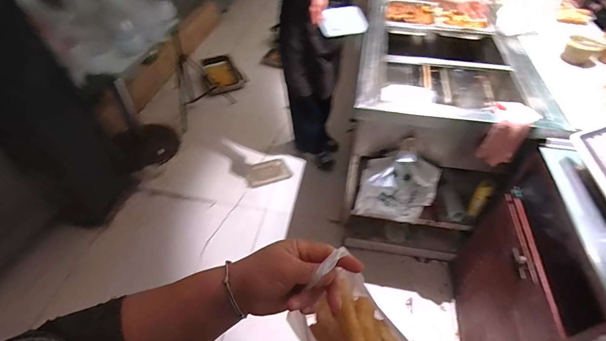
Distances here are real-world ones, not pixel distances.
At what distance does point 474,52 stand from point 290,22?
894 mm

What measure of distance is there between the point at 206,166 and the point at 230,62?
1079 millimetres

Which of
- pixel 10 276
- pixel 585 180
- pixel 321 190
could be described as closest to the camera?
pixel 585 180

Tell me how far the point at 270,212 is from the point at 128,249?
28.99 inches

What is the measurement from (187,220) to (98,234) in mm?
408

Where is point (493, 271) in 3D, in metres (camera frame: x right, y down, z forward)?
(0.689, 0.364, 1.119)

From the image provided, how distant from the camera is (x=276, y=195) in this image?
68.90 inches

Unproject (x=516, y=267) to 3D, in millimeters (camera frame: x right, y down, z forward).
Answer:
(674, 306, 976)

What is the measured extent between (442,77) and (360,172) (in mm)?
701

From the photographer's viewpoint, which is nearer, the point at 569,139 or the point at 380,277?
the point at 569,139

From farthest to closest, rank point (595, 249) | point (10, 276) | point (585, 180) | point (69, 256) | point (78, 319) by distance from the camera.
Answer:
1. point (69, 256)
2. point (10, 276)
3. point (585, 180)
4. point (595, 249)
5. point (78, 319)

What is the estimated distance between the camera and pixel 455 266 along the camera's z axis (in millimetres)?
1426

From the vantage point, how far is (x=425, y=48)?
1634 mm

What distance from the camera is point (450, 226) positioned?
4.524 ft

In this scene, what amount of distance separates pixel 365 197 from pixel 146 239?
118.5 cm

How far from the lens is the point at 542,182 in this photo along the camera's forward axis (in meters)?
0.968

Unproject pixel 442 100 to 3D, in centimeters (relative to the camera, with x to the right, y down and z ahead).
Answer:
(65.9, -33.1, 147.6)

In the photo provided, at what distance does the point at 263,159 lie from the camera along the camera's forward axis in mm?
1966

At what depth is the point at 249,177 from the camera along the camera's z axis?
1.915 metres

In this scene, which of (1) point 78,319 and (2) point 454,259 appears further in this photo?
(2) point 454,259

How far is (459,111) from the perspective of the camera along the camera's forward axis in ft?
3.574

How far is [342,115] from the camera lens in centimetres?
192.5

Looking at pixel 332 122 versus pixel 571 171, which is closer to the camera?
pixel 571 171
